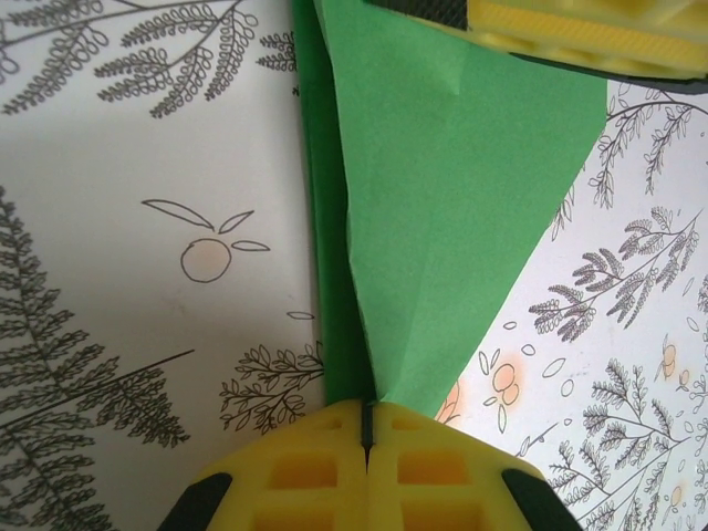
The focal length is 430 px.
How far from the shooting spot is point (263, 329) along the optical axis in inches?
3.26

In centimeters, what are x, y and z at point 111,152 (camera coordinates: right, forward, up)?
(-3.9, 6.7, 1.8)

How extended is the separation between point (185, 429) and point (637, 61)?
0.326ft

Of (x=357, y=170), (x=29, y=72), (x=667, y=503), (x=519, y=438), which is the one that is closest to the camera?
(x=29, y=72)

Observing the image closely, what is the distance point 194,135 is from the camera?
0.07m

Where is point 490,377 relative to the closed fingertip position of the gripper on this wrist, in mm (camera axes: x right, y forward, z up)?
(35, 25, 4)

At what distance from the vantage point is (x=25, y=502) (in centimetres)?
6.5

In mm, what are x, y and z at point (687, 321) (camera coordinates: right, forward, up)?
(139, 180, -23)

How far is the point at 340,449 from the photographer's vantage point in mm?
70

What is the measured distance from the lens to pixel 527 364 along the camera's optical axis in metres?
0.13

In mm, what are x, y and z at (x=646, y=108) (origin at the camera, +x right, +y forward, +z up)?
(100, 147, 54)

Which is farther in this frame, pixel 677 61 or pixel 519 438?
pixel 519 438

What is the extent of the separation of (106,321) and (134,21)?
4.8 cm

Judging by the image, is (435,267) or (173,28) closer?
(173,28)

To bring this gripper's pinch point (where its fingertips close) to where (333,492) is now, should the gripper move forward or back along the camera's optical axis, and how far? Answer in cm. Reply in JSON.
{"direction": "back", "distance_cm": 3.5}

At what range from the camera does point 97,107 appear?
0.07 meters

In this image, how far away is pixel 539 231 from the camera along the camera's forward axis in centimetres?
12.2

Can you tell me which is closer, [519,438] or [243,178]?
[243,178]

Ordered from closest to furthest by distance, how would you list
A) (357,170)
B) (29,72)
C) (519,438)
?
(29,72), (357,170), (519,438)

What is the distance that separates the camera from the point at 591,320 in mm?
142

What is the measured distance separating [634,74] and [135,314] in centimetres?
9.7

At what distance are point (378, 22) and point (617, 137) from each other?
101mm

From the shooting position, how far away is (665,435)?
0.18 m

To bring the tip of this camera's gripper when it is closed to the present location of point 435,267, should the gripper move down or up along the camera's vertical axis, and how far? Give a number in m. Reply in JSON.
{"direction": "up", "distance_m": 0.034}

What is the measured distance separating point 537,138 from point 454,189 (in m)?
0.03

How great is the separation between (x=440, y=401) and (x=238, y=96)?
8.1 centimetres

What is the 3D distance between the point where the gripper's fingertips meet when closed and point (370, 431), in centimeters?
1.9
